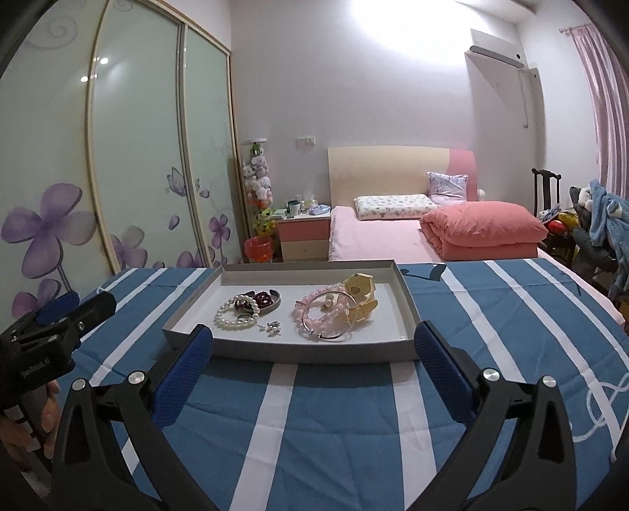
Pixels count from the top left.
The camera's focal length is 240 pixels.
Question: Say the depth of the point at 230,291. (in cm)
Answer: About 41.9 centimeters.

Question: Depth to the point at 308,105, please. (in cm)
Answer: Roughly 197.2 centimeters from the viewpoint.

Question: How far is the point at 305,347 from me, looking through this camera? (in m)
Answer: 0.240 meters from the camera.

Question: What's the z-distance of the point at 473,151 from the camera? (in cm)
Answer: I'd say 191.7 centimeters.

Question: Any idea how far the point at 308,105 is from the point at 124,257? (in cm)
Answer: 196.6 centimeters or so.

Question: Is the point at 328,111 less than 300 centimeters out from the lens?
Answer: Yes

